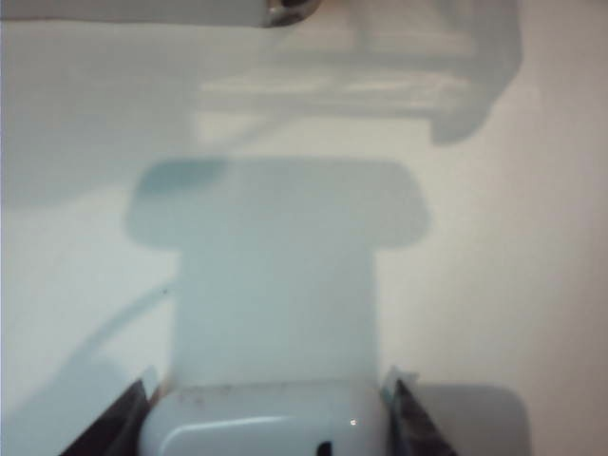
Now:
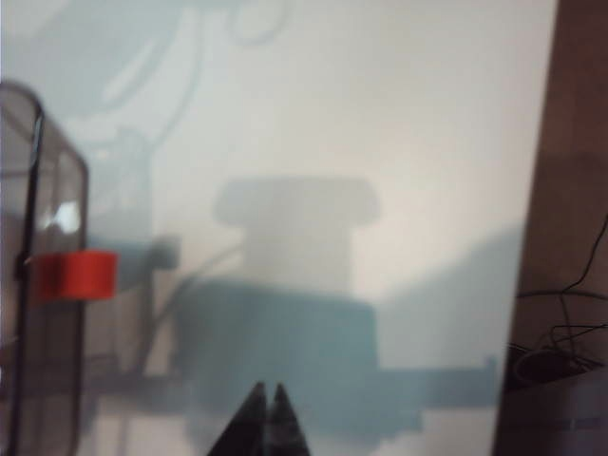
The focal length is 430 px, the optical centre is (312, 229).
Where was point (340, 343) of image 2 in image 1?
out of view
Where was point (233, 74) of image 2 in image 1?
out of view
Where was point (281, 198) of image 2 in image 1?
out of view
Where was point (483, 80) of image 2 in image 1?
out of view
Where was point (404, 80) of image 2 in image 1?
out of view
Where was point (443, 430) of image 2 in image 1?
out of view
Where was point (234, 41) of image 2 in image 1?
out of view
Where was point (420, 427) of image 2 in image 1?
out of view
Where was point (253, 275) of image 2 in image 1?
out of view
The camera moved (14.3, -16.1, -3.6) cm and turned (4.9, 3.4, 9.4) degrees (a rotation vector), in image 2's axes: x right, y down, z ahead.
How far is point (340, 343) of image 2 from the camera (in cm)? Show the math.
In image 1: out of view, so can't triangulate
Depth ≈ 20.0 cm
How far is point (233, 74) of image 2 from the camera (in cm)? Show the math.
In image 1: out of view, so can't triangulate
Depth ≈ 25.6 cm
